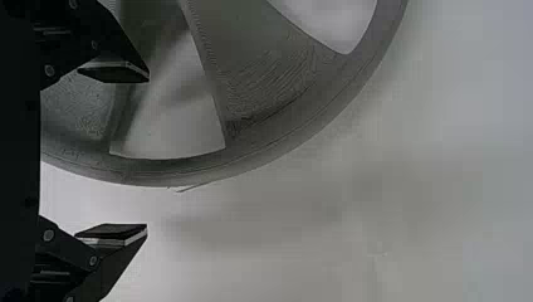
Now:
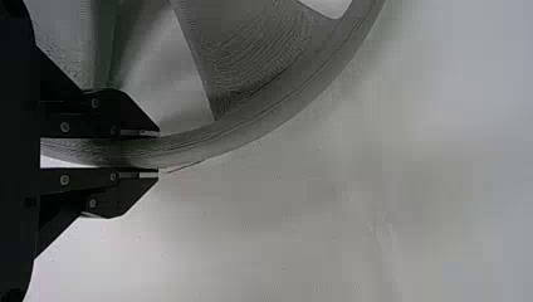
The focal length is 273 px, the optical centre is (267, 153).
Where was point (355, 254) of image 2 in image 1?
[354, 278]
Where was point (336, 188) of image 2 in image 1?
[337, 213]
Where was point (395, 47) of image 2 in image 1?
[398, 80]
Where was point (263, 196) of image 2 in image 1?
[267, 219]
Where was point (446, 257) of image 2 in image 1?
[442, 283]
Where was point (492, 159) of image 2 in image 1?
[488, 190]
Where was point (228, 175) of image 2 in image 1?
[234, 197]
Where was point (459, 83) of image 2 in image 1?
[458, 116]
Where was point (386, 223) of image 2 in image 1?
[385, 248]
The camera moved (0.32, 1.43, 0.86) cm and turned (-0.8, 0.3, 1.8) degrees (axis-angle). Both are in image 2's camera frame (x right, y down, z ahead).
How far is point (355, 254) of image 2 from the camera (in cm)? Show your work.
In image 1: (354, 278)
Lens distortion: small
Corrected for the turn = (354, 278) rotated by (0.8, -0.3, -1.8) degrees = (356, 270)
Disparity in y = 270 - 254 = 16 px
Pixels from centre = 270 - 153 = 117 px
Depth = (focal length × move down - pixels from centre × move ahead) / disparity = (273 × 1.43 - 117 × 0.86) / 16 = (390.39 - 100.62) / 16 = 289.77 / 16 = 18.1 cm
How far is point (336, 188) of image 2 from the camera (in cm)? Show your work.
In image 1: (337, 213)
Lens distortion: small
Corrected for the turn = (337, 213) rotated by (0.8, -0.3, -1.8) degrees = (337, 207)
Disparity in y = 207 - 188 = 19 px
Pixels from centre = 207 - 153 = 54 px
Depth = (focal length × move down - pixels from centre × move ahead) / disparity = (273 × 1.43 - 54 × 0.86) / 19 = (390.39 - 46.44) / 19 = 343.95 / 19 = 18.1 cm
